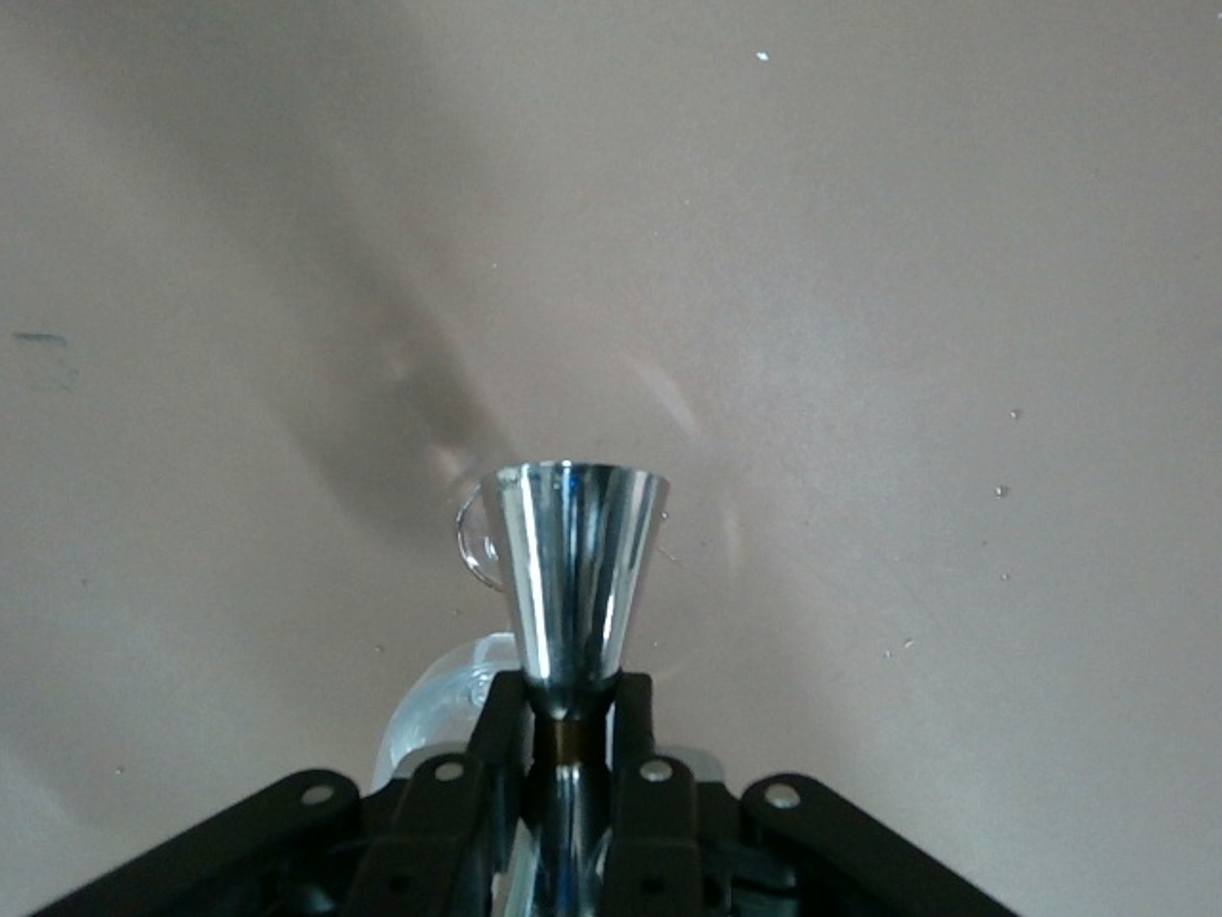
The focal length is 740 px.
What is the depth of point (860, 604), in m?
0.378
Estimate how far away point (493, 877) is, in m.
0.122
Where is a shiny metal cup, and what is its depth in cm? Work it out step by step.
Location: (575, 526)
Opposite edges: (570, 462), (613, 681)
Size in pixels = sqrt((613 - 570)^2 + (681 - 462)^2) = 223 px
Physical size: about 4.5 cm
Distance = focal length * physical size / size in pixels = 740 * 4.5 / 223 = 14.9 cm
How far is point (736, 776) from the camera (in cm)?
42.8
